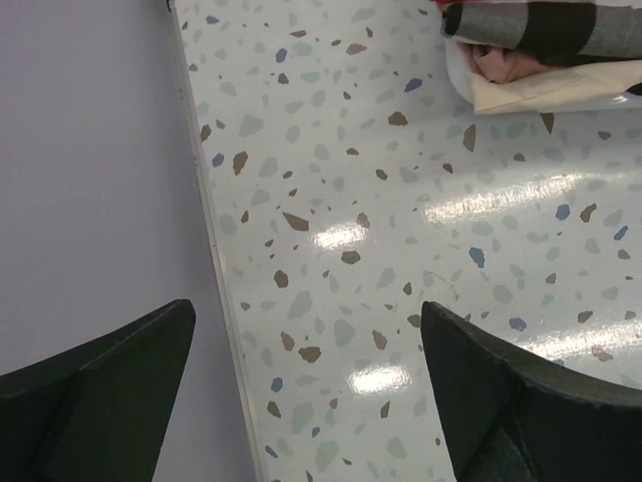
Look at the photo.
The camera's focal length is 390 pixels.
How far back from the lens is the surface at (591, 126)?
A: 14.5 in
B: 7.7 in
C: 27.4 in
A: 14.5 in
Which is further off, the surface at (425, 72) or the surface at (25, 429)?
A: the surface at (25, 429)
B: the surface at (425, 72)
B: the surface at (425, 72)
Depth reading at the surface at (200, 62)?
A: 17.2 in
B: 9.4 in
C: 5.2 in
A: 17.2 in
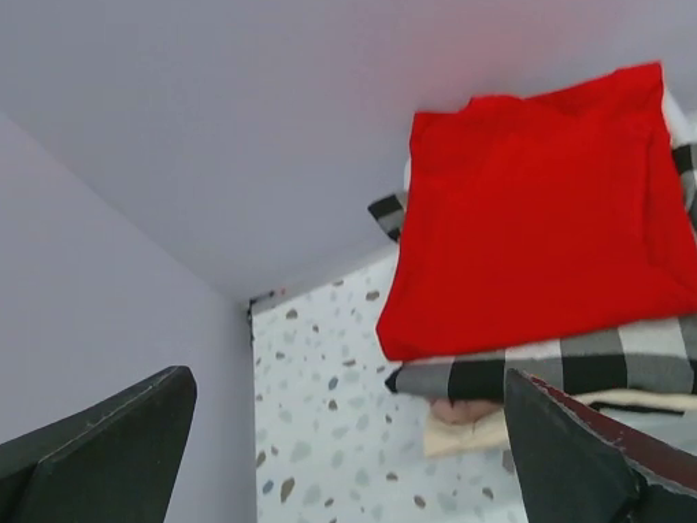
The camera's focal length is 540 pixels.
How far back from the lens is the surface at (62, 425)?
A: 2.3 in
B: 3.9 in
B: 3.9 in
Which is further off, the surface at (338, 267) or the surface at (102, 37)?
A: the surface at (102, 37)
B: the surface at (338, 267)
B: the surface at (338, 267)
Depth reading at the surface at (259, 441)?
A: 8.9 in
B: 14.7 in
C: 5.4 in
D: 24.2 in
D: 24.2 in
